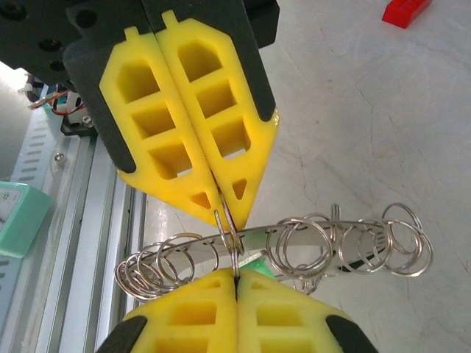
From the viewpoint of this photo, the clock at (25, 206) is 25.1 centimeters away.
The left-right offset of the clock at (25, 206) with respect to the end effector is 18.3 centimeters to the left.
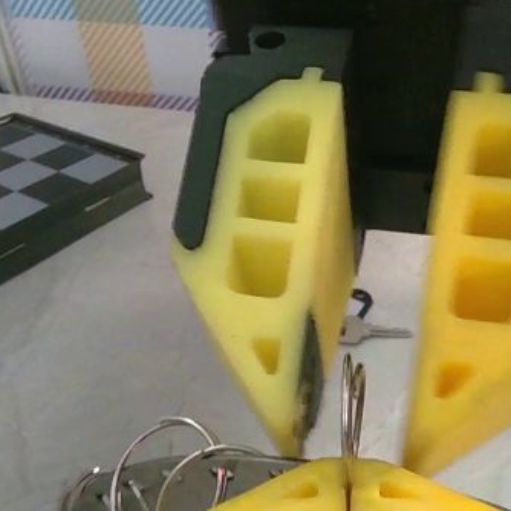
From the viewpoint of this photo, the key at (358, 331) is 39.8 centimeters away.
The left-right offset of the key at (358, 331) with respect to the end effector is 0.9 centimeters to the right.
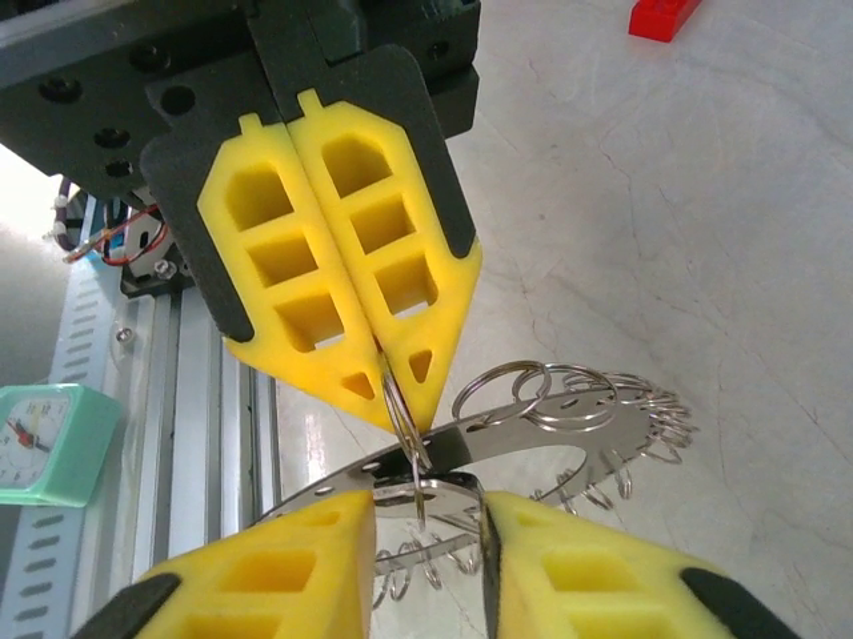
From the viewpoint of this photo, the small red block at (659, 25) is 36.9 centimeters away.
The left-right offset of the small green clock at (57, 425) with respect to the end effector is 19.4 centimeters to the left.
